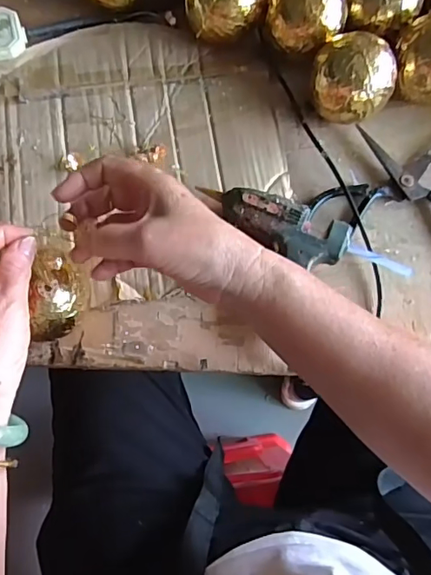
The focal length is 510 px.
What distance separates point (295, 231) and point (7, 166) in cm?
27.0

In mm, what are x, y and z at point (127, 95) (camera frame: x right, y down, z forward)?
(-87, -187, 504)

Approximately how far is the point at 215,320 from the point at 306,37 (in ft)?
0.90

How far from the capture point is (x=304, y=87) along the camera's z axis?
1.693 ft

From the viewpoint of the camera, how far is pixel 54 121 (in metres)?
0.49

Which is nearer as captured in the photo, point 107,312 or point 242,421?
point 107,312

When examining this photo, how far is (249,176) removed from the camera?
1.592 feet

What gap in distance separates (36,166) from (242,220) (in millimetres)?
200

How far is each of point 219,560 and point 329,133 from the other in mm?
403

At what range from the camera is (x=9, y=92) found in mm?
495

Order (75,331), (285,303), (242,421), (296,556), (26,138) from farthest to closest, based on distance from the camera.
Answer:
(242,421) → (26,138) → (75,331) → (296,556) → (285,303)

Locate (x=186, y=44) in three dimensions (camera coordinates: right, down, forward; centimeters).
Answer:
(-3.0, -24.5, 52.8)

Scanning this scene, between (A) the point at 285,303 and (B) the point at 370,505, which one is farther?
(B) the point at 370,505

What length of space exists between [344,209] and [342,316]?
195 millimetres

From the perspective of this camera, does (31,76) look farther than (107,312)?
Yes

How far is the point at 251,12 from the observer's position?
0.49 metres

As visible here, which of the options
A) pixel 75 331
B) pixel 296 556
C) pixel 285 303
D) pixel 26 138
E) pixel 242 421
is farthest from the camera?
pixel 242 421

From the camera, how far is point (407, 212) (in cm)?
49.8

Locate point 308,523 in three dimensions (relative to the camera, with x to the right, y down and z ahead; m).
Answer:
(0.083, 0.213, 0.459)

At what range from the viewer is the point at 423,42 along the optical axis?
1.560 ft

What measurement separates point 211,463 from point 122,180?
0.35m

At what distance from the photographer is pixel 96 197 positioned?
0.36 meters

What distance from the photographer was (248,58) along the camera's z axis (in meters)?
0.52
